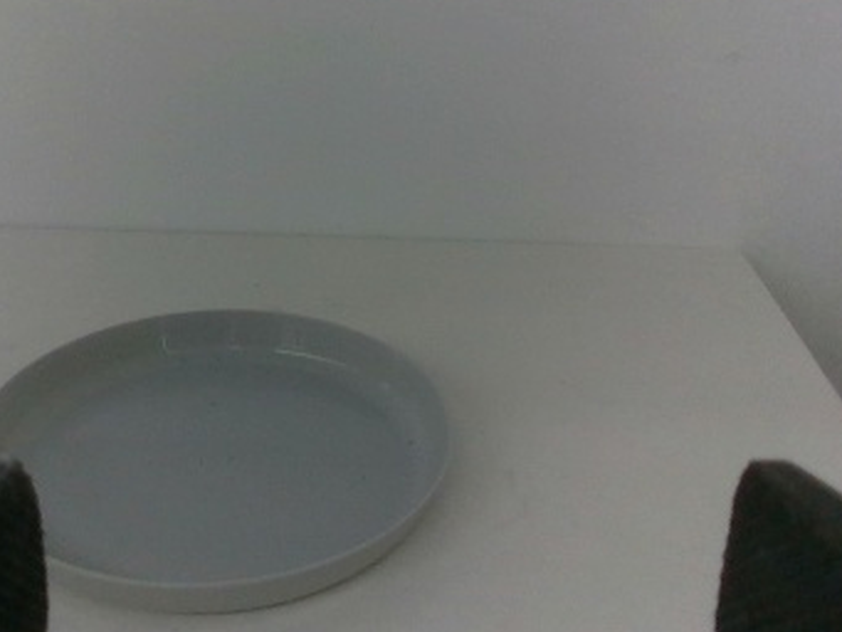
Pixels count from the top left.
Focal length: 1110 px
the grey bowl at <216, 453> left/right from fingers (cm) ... left: 5
